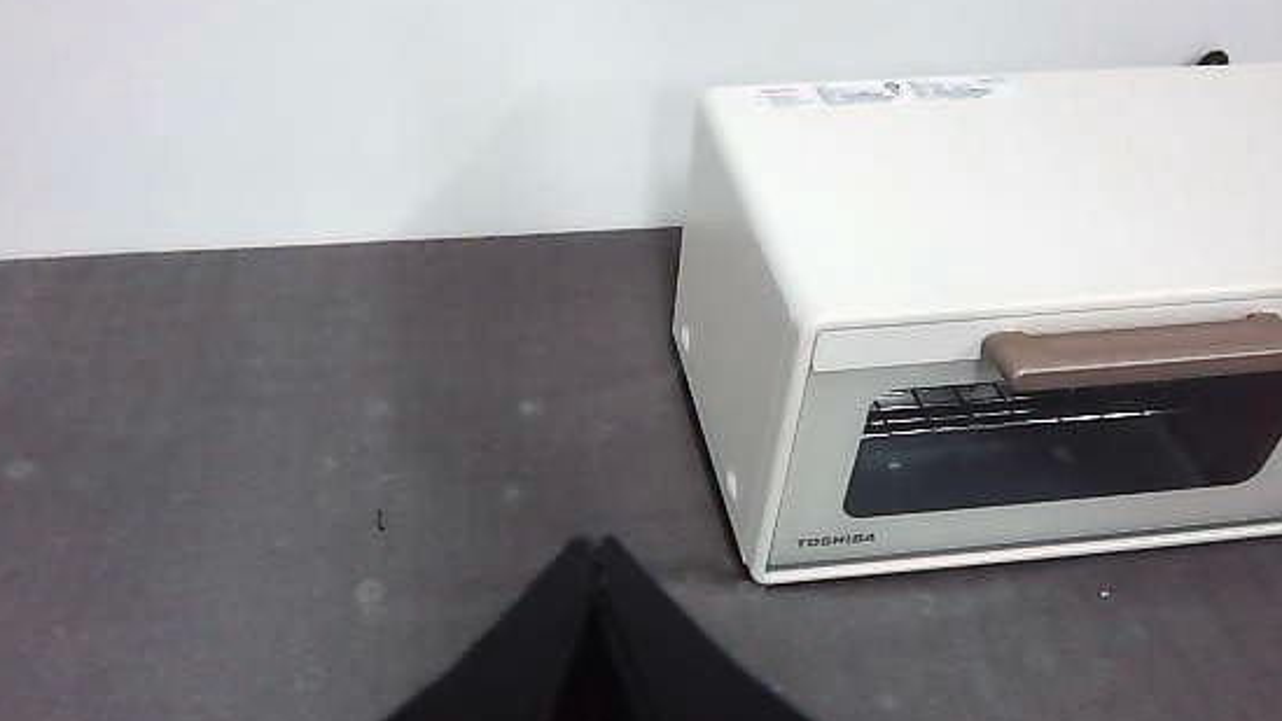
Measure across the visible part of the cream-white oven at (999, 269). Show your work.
Physical span ≈ 26.9 cm
Endpoints: (991, 74), (1011, 559)
Span in the image = √((1011 − 991)² + (559 − 74)²) = 485 px
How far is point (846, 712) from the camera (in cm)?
53.0
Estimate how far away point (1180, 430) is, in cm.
53.3
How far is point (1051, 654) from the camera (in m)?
0.56
